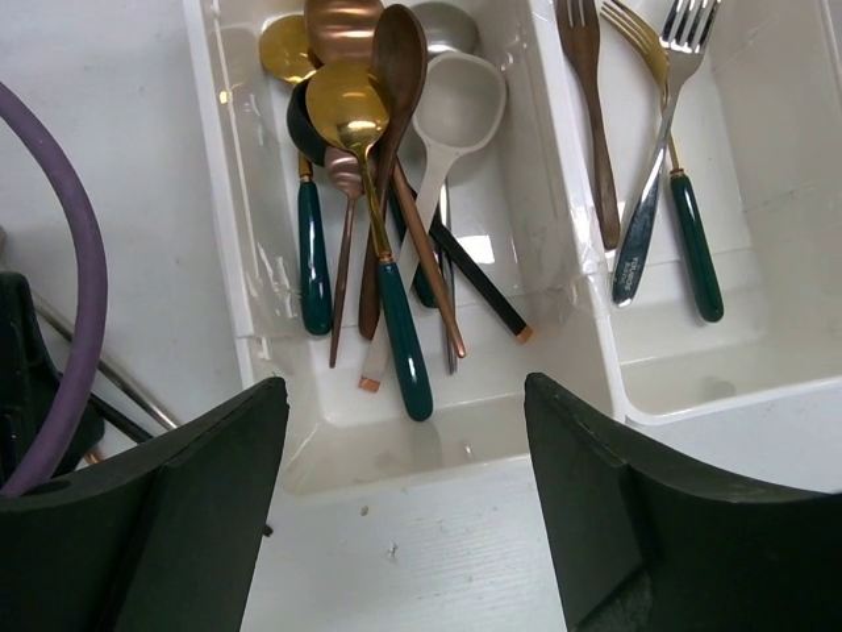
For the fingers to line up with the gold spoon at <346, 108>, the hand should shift 1.2 inches left.
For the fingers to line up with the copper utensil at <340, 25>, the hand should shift 1.5 inches left.
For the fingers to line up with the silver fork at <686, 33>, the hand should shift 6.2 inches right.
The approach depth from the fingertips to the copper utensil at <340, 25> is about 8.2 inches.
